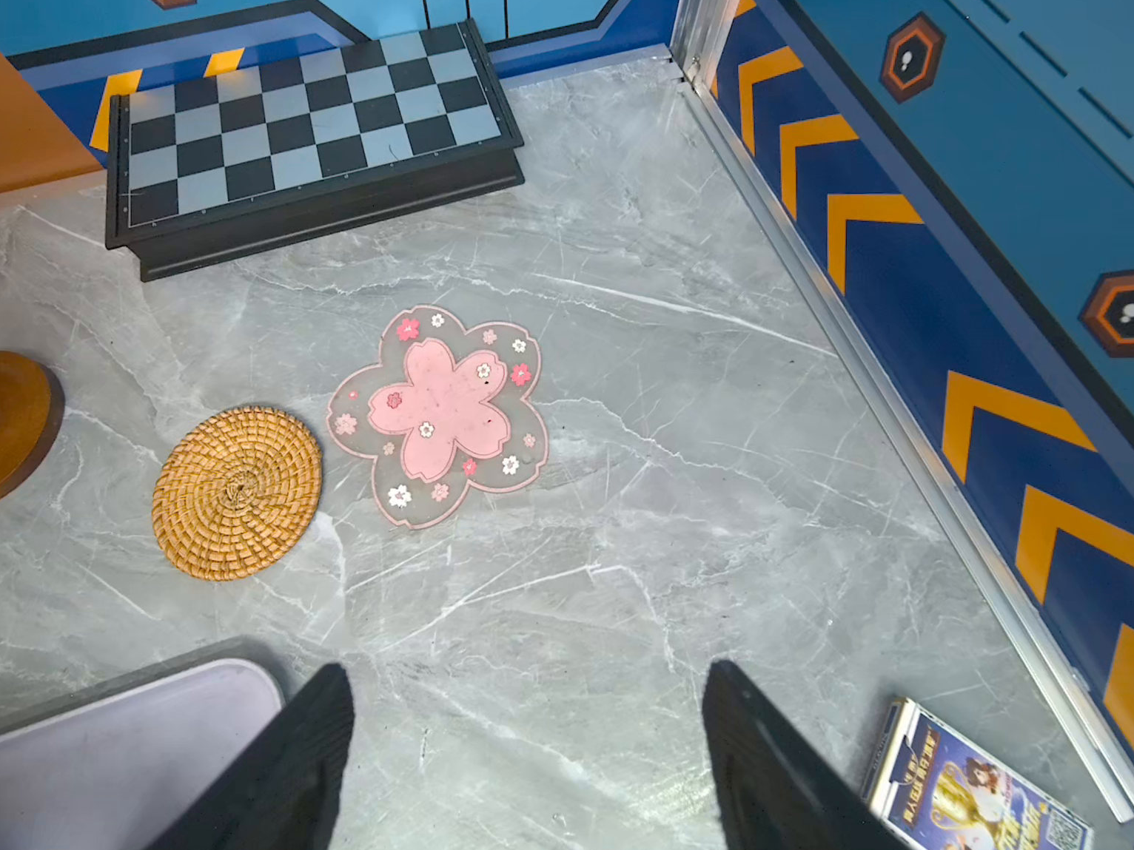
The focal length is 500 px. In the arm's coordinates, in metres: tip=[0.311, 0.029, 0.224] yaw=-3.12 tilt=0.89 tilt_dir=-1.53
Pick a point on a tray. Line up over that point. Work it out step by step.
Tray: at (64, 757)
Spot straight below the gripper: (532, 655)
Error right in the image: about -0.254 m
Error up in the image: about -0.046 m
Image right, in the arm's axes = (cos(yaw), sin(yaw)) = (cos(-3.12), sin(-3.12)) = (-1.000, -0.022)
Image up, in the arm's axes = (-sin(yaw), cos(yaw)) = (0.022, -1.000)
Move = error right * image right + error up * image up = -0.254 * (-1.000, -0.022) + (-0.046) * (0.022, -1.000) = (0.253, 0.052) m
New position = tip + move = (0.311, 0.029) + (0.253, 0.052) = (0.564, 0.081) m
Distance to move = sqrt(0.253^2 + 0.052^2) = 0.258 m
Lined up to begin with (within 0.02 m)? 0.258 >= 0.02, so no
